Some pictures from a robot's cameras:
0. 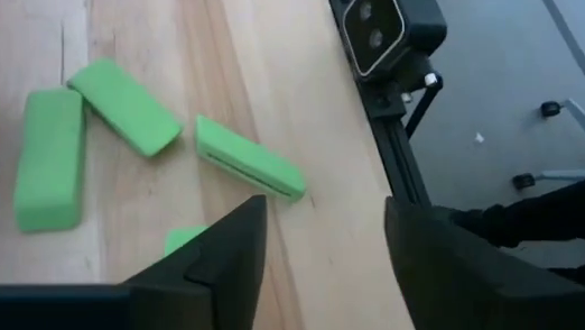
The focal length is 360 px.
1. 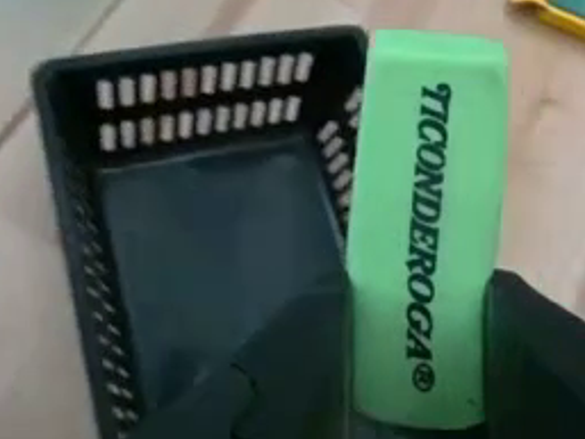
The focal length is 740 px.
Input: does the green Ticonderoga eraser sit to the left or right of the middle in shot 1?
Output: right
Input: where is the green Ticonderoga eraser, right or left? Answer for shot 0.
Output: left
